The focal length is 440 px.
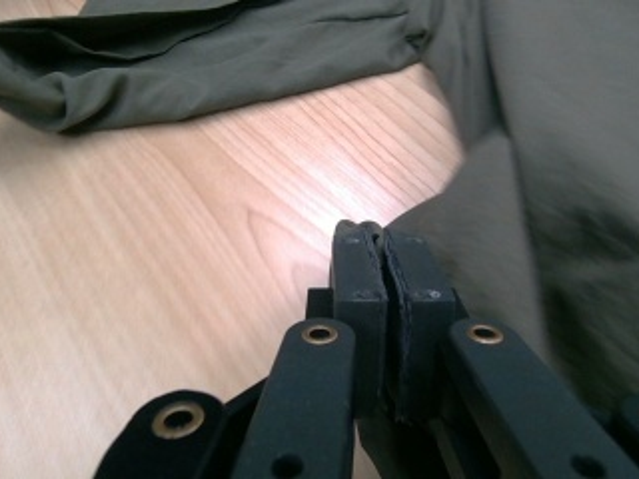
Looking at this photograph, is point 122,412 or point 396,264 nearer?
point 396,264

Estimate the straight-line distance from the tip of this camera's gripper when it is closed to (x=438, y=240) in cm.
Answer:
3.4

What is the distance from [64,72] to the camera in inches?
8.71

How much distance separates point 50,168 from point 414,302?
0.195m

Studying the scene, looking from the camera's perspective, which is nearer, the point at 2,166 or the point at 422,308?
the point at 422,308

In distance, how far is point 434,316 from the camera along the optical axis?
0.075m

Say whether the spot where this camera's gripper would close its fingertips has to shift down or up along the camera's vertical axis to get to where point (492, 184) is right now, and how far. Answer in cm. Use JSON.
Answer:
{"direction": "up", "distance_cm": 2.6}

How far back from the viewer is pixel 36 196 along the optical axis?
19.7 centimetres

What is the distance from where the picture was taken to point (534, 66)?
18.1 cm

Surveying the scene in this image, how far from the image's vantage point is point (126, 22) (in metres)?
0.223

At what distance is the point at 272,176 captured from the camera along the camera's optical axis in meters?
0.182

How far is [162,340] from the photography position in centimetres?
15.2

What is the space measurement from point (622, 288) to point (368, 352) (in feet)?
0.243

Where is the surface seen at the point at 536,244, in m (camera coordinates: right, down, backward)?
(0.066, 0.002, -0.129)

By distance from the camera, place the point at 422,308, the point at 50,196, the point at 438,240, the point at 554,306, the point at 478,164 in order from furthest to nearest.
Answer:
1. the point at 50,196
2. the point at 478,164
3. the point at 438,240
4. the point at 554,306
5. the point at 422,308

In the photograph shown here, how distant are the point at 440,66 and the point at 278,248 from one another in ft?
0.376

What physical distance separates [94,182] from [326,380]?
0.174 meters

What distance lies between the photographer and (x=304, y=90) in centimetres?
20.4

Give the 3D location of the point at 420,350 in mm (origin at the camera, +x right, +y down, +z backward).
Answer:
(18, 20, -77)

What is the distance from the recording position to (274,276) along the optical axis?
158mm

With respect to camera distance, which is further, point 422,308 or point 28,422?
point 28,422

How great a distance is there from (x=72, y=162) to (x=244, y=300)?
0.378 ft

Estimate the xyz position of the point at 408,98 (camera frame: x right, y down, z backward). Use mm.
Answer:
(40, -63, -193)

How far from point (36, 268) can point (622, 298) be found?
0.201 metres

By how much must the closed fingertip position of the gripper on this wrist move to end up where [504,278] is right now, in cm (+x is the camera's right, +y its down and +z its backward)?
(3.6, 0.4, -0.4)

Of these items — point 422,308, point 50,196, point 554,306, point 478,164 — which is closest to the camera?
point 422,308

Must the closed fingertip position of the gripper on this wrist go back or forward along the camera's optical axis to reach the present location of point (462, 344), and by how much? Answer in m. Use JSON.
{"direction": "back", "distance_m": 0.044}
